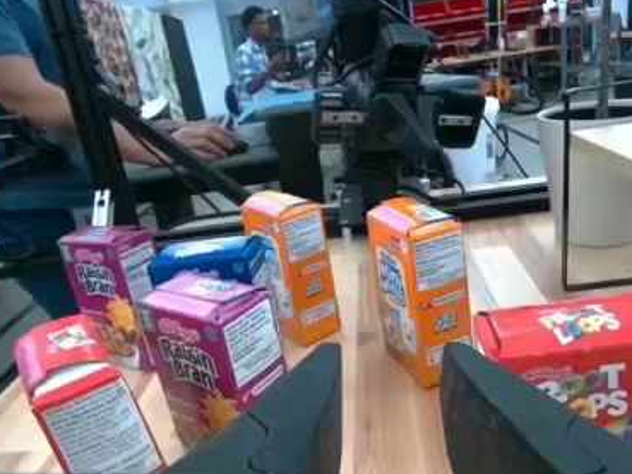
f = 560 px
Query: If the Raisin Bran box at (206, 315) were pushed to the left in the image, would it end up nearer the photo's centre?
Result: No
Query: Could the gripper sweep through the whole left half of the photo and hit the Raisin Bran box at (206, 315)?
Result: Yes
